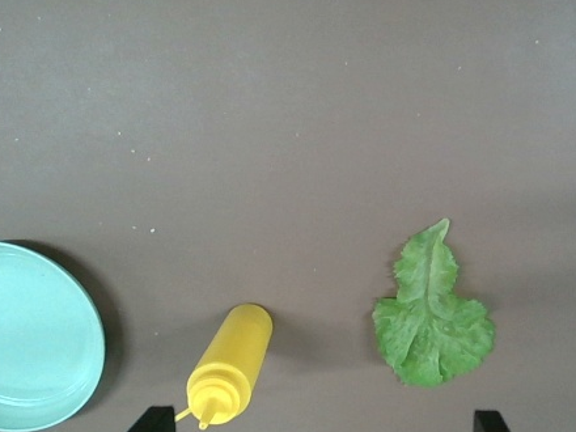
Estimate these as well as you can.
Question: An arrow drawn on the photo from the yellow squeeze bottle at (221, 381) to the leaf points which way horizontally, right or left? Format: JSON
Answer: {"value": "right"}

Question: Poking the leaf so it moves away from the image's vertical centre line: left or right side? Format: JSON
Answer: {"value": "left"}

